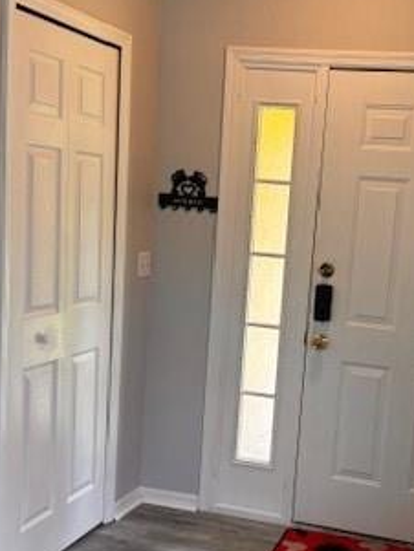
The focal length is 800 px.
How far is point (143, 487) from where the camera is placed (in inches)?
150

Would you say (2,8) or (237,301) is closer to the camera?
(2,8)

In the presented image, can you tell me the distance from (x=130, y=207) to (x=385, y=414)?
1.42 m

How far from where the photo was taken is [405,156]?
331 centimetres

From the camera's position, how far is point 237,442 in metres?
3.66

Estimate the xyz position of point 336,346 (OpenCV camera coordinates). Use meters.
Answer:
(0.57, 0.31, 3.47)

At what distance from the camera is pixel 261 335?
3594 millimetres

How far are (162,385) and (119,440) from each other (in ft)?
1.07

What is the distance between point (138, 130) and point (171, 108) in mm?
224

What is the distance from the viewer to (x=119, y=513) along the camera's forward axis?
3612 mm

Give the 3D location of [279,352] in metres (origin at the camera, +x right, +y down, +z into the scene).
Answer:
(0.32, 0.34, 3.56)

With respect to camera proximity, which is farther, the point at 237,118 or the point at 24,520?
the point at 237,118

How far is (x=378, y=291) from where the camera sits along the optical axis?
339 centimetres

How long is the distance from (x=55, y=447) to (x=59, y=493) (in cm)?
20

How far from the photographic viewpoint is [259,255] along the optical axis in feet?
11.7

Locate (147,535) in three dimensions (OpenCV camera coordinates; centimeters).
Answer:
(-26, 112, 344)

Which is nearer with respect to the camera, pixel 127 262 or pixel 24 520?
pixel 24 520

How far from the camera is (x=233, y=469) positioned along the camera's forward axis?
12.1ft

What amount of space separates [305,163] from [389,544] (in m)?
1.71

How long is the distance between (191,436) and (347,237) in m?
1.17

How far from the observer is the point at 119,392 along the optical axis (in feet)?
11.6
